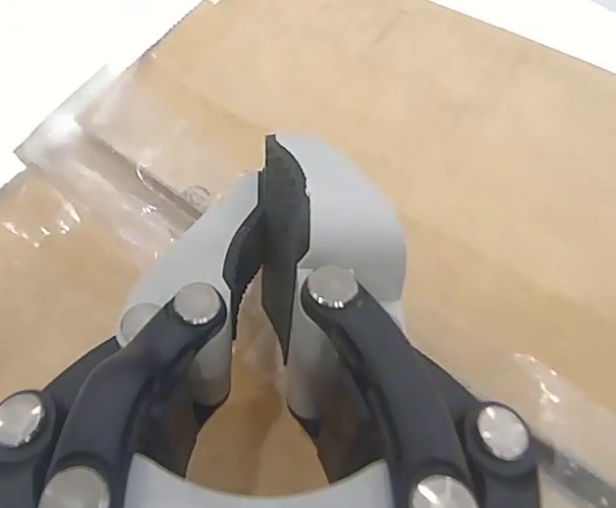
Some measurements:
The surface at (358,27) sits 17.6 cm from the camera.
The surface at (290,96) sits 16.7 cm from the camera.
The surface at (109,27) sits 39.6 cm from the camera.
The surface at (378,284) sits 10.1 cm from the camera.
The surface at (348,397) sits 8.7 cm from the camera.
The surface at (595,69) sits 16.2 cm from the camera.
